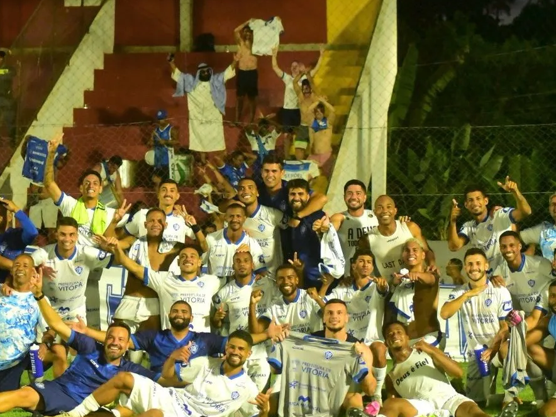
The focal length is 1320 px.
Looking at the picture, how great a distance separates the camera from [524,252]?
1278cm

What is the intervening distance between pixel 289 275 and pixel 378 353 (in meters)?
1.18

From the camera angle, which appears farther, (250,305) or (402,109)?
(402,109)

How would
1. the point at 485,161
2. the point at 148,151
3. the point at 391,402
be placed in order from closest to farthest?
the point at 391,402 → the point at 148,151 → the point at 485,161

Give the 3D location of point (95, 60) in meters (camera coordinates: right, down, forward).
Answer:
(-3.44, -2.78, 25.00)

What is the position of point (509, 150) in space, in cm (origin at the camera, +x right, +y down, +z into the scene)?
(480, -120, 2744)

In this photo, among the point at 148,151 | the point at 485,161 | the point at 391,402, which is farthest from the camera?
the point at 485,161

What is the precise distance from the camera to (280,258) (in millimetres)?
13056

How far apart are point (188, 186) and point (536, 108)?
52.2ft

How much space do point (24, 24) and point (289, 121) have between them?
26.2 feet

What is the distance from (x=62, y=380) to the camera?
35.1ft

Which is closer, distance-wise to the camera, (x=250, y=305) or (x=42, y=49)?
(x=250, y=305)

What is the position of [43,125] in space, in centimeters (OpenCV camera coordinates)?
(-330, -117, 1870)

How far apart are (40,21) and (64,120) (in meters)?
2.16

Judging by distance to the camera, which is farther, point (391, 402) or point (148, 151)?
point (148, 151)

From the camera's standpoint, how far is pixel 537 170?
994 inches

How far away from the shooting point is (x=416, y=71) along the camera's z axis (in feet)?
103

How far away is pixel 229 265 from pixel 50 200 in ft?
18.9

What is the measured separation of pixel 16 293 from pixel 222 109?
39.6ft

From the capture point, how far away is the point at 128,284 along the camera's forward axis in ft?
41.6

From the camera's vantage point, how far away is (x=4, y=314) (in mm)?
11634

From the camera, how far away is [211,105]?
2321cm

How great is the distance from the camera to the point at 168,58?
25.0 metres
